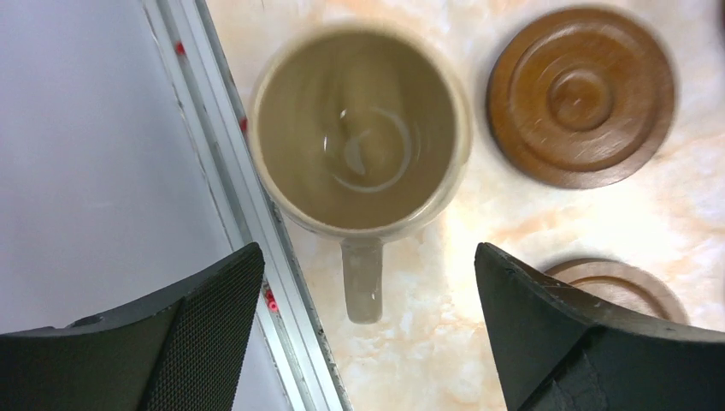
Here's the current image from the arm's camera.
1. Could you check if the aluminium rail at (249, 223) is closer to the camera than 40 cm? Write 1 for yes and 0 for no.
1
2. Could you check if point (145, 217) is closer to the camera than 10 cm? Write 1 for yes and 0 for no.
0
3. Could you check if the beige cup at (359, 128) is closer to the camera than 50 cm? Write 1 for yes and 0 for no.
1
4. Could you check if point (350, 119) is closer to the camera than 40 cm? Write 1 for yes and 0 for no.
1
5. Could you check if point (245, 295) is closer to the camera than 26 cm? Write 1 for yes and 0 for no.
1
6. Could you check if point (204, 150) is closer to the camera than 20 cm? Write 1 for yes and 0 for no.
0
